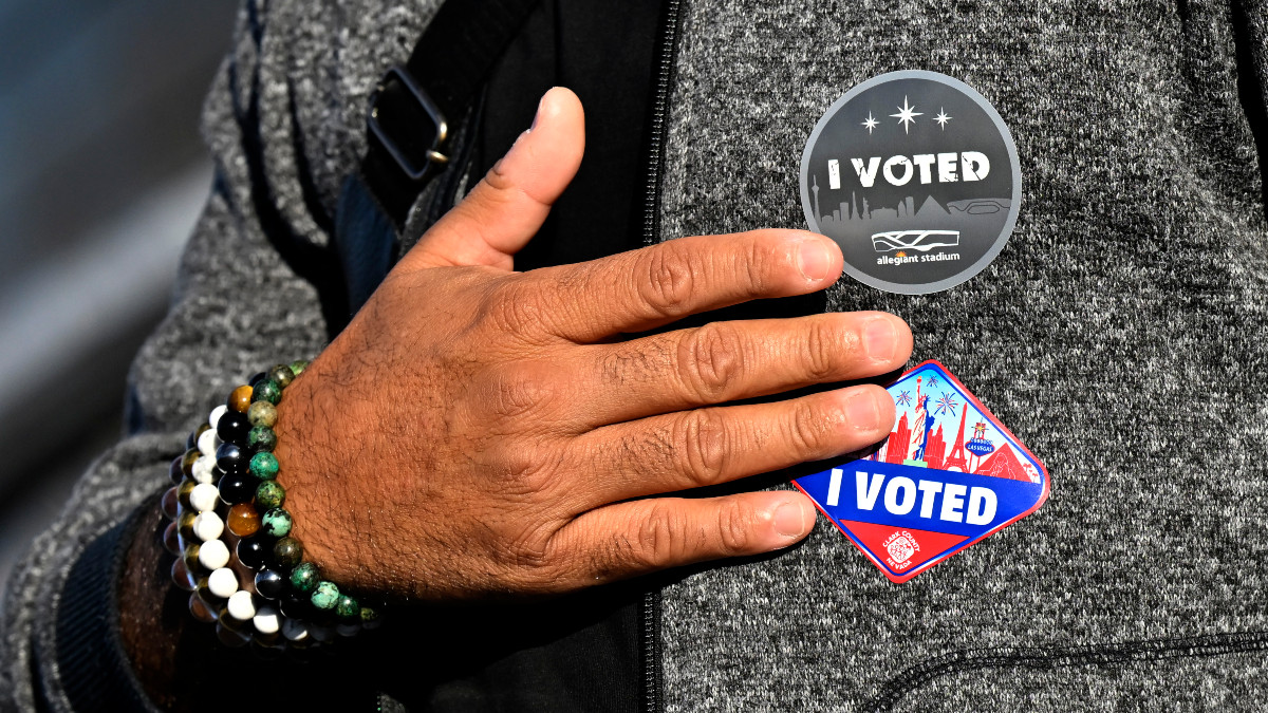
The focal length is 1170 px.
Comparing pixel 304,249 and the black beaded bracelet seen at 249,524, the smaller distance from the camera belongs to the black beaded bracelet seen at 249,524.
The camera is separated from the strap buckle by 36.0 cm.
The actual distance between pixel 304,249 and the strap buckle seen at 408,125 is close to 11.3 cm.
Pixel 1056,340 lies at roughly 27.6 cm from the camera.
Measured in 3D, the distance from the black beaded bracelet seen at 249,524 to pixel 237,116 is 20.9 cm.
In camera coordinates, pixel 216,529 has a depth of 33.3 cm.
